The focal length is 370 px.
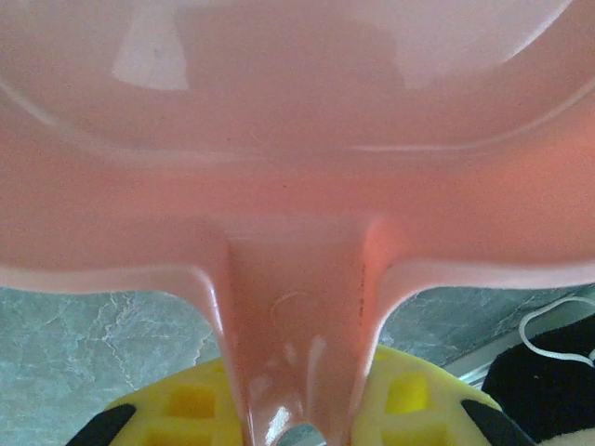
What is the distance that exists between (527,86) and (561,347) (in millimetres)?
133

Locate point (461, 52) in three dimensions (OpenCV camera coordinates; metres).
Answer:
(0.032, -0.032, 0.069)

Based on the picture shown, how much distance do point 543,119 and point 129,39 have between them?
0.079m

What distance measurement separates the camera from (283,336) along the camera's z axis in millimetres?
66

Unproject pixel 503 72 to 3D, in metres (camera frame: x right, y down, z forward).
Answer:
(0.041, -0.029, 0.070)

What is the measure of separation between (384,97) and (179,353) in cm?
13.2

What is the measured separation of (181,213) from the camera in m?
0.062

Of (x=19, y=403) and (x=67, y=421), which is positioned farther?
(x=67, y=421)

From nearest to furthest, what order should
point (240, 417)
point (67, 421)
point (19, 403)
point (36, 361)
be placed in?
point (240, 417), point (36, 361), point (19, 403), point (67, 421)

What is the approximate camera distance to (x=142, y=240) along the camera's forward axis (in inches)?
2.18

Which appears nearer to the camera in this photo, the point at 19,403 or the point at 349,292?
the point at 349,292

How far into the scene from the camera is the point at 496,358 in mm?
180

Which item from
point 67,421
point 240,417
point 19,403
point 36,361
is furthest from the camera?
point 67,421

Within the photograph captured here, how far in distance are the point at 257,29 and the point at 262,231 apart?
0.037m

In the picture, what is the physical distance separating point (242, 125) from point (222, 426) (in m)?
0.054

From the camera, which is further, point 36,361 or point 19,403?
point 19,403

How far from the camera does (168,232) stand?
2.25 inches

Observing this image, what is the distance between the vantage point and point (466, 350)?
0.176m

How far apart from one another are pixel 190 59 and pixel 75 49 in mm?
21

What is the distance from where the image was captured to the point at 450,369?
191 mm

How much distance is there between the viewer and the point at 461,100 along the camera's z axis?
0.072 m

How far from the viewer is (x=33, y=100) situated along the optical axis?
0.226 ft

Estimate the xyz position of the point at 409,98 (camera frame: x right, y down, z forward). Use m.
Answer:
(0.023, -0.025, 0.072)
